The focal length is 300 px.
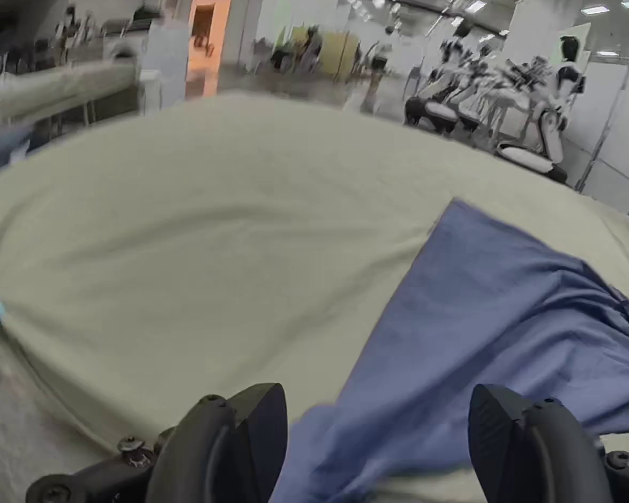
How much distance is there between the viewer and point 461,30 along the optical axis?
290.7 cm

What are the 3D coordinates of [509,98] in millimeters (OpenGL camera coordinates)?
(2410, 2033, -3037)

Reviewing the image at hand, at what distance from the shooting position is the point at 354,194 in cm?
43.2

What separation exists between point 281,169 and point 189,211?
0.615ft

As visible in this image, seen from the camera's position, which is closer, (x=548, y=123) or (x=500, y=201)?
(x=500, y=201)

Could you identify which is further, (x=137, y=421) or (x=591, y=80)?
(x=591, y=80)

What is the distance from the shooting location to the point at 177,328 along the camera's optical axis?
21.3 cm

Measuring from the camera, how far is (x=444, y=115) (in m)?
3.36

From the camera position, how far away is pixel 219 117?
74.0cm

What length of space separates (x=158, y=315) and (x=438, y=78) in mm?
4192

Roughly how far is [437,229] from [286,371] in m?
0.27

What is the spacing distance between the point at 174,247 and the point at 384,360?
221 millimetres

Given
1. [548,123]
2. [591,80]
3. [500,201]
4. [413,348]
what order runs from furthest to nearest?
[591,80] → [548,123] → [500,201] → [413,348]

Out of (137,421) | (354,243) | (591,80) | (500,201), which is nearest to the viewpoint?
(137,421)

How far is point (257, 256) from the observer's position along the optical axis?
292 mm

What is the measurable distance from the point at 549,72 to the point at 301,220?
2977 mm

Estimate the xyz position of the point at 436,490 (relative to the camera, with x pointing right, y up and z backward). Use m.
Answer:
(0.064, -0.143, -0.133)

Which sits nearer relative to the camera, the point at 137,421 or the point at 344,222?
the point at 137,421

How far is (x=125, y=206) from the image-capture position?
1.105ft

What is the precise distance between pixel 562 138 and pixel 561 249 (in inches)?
169.13

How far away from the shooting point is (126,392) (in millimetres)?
163

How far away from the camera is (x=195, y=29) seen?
601.4cm

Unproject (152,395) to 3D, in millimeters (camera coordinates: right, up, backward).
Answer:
(-107, -89, -167)
